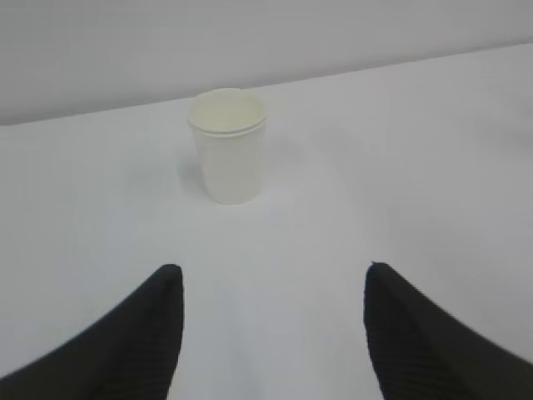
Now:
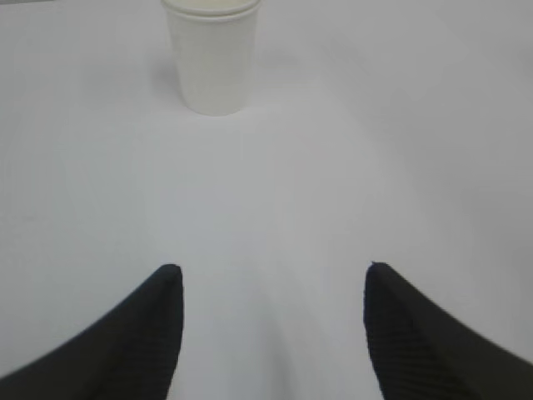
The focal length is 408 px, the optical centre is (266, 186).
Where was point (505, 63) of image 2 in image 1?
[484, 141]
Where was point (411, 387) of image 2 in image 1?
on the gripper
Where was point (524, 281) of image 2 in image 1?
[502, 340]
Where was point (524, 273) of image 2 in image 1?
[502, 334]
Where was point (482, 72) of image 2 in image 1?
[463, 150]
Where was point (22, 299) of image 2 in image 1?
hidden
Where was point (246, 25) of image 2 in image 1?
[256, 136]
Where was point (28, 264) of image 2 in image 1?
hidden
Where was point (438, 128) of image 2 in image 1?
[425, 205]
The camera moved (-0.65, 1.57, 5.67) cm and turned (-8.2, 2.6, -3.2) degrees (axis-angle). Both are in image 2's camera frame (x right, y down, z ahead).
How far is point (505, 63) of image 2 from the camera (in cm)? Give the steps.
Same point in image 1: (484, 141)
Lens distortion: small
Corrected for the turn = (484, 141) rotated by (8.2, -2.6, 3.2) degrees = (469, 94)
Parallax in x = 469 - 505 = -36 px
Pixels from centre = 469 - 266 = 203 px
Depth = (focal length * move right - pixels from centre * move ahead) / parallax = (408 * (-0.65) - 203 * 5.67) / (-36) = (-265.2 - 1151.01) / (-36) = -1416.21 / (-36) = 39.3 cm
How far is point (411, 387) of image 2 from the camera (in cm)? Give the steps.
Same point in image 1: it moves with the camera, so can't triangulate
Estimated depth ~ 8.7 cm
